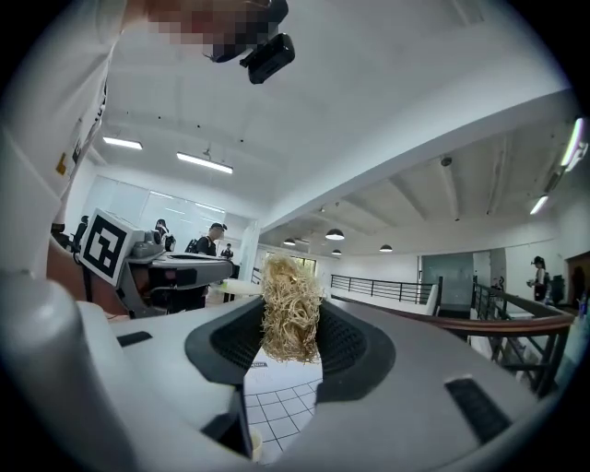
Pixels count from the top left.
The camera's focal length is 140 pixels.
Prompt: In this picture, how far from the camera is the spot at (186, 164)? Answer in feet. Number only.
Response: 9.8

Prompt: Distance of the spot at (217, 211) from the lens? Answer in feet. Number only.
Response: 11.4

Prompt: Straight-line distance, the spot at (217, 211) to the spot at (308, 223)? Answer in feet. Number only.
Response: 12.0

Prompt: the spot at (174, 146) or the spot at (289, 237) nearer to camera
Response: spot at (174, 146)

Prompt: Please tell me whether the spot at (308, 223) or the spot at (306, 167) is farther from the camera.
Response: spot at (308, 223)

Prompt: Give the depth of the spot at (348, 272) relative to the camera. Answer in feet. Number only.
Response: 21.6

